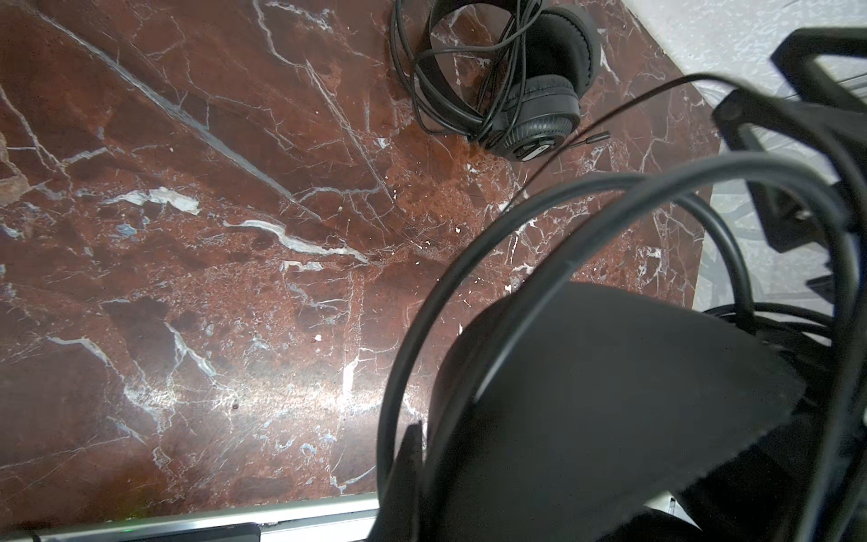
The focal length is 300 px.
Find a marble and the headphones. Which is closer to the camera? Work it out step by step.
Marble: pixel (239, 217), depth ≈ 26.1 cm
Headphones: pixel (546, 48), depth ≈ 32.3 cm
Depths: 26.1 < 32.3
Answer: marble
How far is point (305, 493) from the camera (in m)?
0.301
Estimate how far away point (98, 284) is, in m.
0.223
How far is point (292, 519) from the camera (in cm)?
29.6
